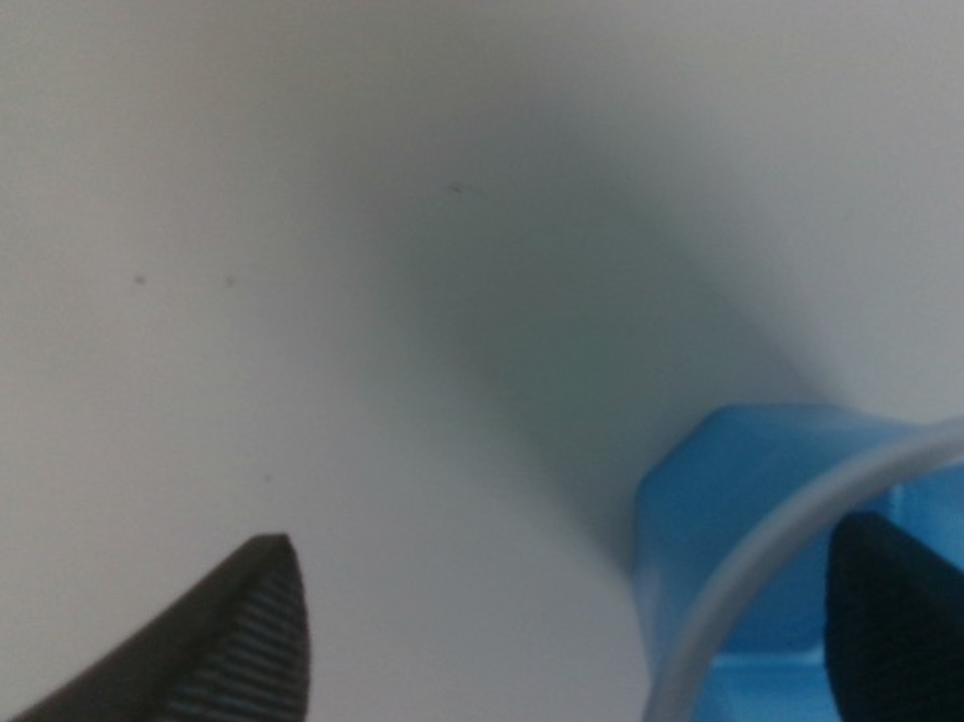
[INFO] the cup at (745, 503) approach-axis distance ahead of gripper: 3.4 cm
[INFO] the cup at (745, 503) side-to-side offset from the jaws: 2.9 cm right
